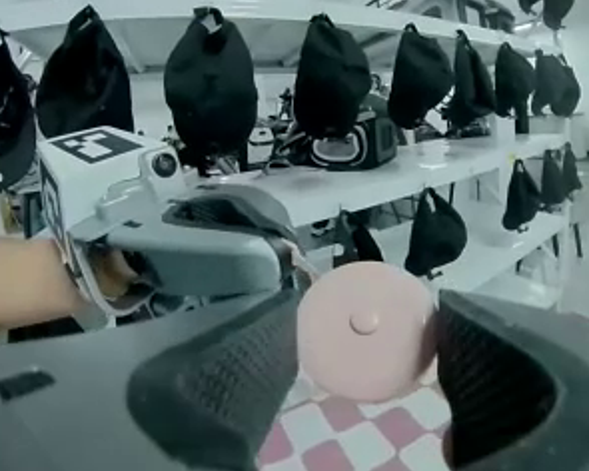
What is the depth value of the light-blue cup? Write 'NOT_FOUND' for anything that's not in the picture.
NOT_FOUND
Between the spot at (x=86, y=148) and the spot at (x=520, y=220), how much farther out is the latter?
about 663 millimeters
what depth is the round pink tape measure at
Write 'NOT_FOUND' for anything that's not in the picture.
about 97 millimeters
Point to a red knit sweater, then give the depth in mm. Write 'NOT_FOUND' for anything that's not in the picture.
NOT_FOUND
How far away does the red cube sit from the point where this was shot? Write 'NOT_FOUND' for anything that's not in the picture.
NOT_FOUND
